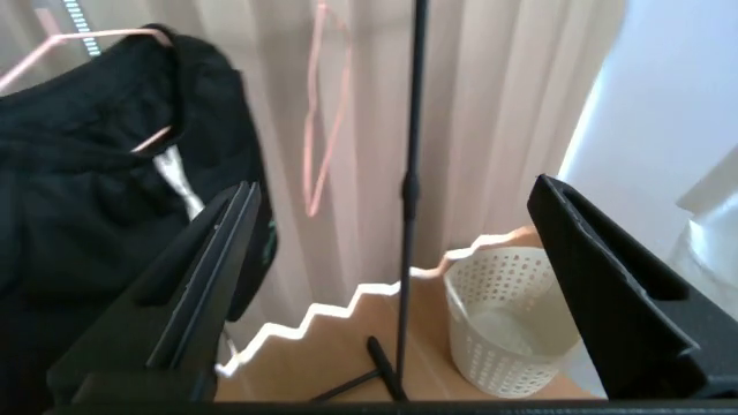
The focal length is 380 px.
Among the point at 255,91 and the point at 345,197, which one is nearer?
the point at 255,91

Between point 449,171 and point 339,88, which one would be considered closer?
point 339,88

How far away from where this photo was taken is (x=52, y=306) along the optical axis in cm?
36.5

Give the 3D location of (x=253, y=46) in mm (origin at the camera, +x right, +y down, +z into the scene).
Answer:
(-242, -345, 817)

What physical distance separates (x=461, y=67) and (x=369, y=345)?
0.938 m

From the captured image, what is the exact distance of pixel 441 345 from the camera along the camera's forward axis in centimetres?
132.2

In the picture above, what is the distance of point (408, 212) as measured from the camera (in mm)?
688

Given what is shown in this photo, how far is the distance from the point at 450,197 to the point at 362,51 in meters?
0.626

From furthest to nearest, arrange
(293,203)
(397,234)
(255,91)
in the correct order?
1. (397,234)
2. (293,203)
3. (255,91)

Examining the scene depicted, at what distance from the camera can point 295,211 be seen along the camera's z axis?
113.5cm

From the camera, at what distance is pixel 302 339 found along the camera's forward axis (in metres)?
1.352

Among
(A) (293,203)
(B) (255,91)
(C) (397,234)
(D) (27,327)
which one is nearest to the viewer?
(D) (27,327)

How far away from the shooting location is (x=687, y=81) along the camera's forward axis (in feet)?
3.533

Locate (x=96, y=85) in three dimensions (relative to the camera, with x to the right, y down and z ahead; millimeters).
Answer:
(-292, -131, 409)

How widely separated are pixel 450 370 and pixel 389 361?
20.4cm

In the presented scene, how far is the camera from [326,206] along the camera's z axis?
111.2 cm

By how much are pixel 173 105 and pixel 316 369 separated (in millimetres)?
1033

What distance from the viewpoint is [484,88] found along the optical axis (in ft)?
3.653

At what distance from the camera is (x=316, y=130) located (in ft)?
3.172

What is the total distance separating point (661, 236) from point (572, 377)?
0.650m

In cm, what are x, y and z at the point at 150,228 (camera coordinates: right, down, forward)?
(-27.5, 2.9, 48.4)

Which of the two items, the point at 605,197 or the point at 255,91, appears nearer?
the point at 255,91

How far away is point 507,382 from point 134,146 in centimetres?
108.9
